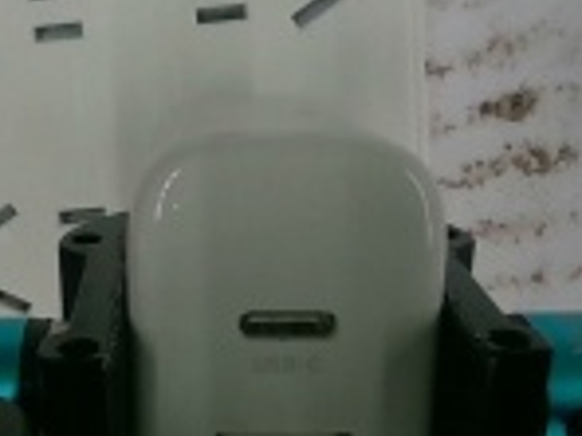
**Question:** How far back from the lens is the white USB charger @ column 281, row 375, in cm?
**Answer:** Roughly 8.7 cm

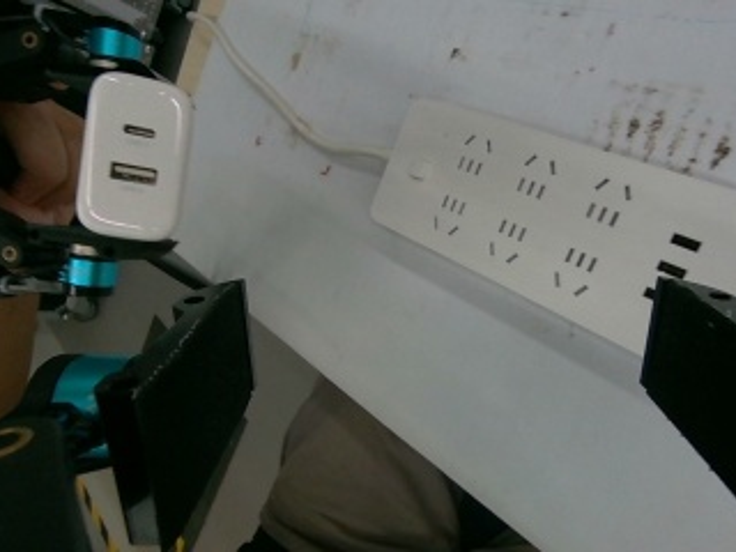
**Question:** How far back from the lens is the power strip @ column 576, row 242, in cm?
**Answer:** Roughly 25.5 cm

